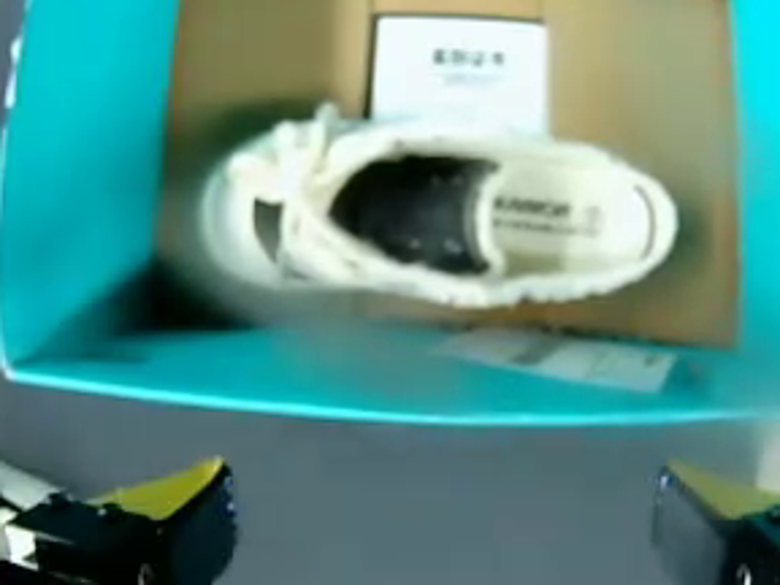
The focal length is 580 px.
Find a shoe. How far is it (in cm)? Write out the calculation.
Pixel: (410, 207)
Edge pixels: (430, 301), (448, 126)
Size in the image = √((448 - 430)² + (301 - 126)²) = 176 px
True size ≈ 8.4 cm
Depth = focal length · true size / size in the image = 580 · 8.4 / 176 = 27.7 cm
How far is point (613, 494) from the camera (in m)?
0.352
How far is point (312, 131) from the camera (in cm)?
26.4
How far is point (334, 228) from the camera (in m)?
0.258
